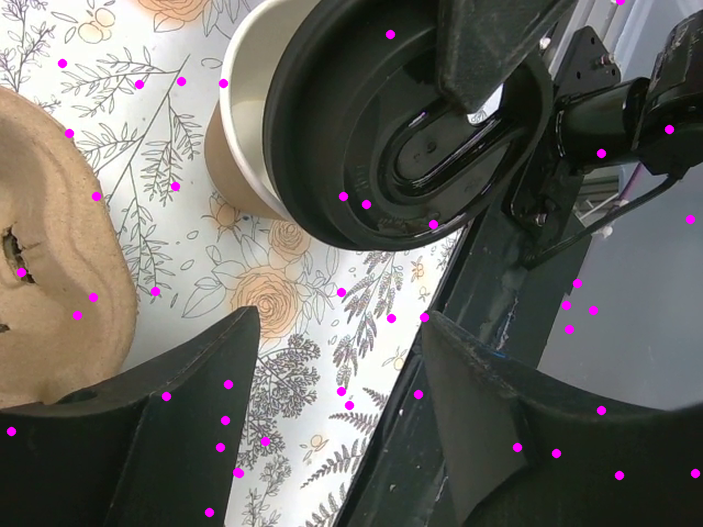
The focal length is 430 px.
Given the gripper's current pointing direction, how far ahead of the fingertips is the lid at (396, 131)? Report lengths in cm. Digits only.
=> 1.7
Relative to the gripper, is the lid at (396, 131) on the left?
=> No.
